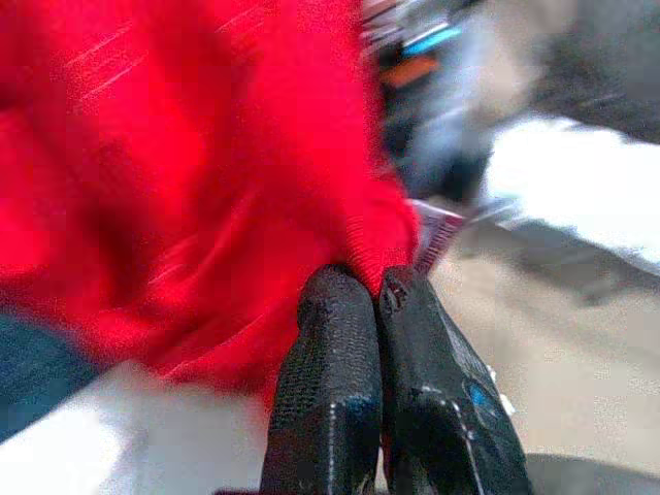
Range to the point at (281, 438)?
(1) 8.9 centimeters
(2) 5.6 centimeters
2
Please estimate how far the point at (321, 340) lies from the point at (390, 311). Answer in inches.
0.5 inches
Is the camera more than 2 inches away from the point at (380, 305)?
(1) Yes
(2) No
1
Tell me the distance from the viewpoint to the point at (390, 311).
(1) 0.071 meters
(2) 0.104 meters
1
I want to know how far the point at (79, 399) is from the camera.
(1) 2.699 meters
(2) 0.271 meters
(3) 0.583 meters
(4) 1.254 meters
2
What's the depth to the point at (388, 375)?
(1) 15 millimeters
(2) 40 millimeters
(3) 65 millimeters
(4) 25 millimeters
3
